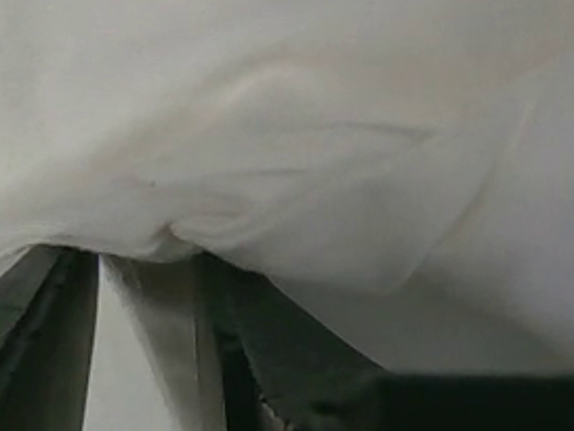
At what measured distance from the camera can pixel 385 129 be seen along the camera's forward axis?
138mm

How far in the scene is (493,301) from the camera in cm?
14.1

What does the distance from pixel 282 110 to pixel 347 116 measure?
0.011 metres

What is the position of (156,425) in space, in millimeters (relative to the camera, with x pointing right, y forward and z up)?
(-26, 166, -41)

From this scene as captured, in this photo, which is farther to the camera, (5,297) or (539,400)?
(5,297)

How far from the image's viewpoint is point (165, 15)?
144 mm

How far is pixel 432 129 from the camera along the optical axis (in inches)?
5.35

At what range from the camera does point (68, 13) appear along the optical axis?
0.487ft

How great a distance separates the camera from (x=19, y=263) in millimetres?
115

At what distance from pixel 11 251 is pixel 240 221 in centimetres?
5.2

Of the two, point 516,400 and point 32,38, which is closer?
point 516,400

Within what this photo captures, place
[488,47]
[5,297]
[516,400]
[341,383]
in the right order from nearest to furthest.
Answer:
[516,400] → [341,383] → [5,297] → [488,47]

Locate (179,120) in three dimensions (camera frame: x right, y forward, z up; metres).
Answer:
(-0.019, 0.147, 0.017)

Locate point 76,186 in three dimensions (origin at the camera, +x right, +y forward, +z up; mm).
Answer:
(-41, 156, 6)

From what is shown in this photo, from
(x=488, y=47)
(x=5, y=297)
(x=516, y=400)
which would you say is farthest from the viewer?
(x=488, y=47)

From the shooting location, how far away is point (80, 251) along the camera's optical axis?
0.434 feet

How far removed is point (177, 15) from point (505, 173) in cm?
6.1

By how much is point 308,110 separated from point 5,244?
0.069 metres

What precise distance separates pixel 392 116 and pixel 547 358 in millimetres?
46

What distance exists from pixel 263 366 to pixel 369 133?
0.064 meters

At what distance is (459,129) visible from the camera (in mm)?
135

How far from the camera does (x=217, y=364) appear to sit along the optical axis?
0.303 feet
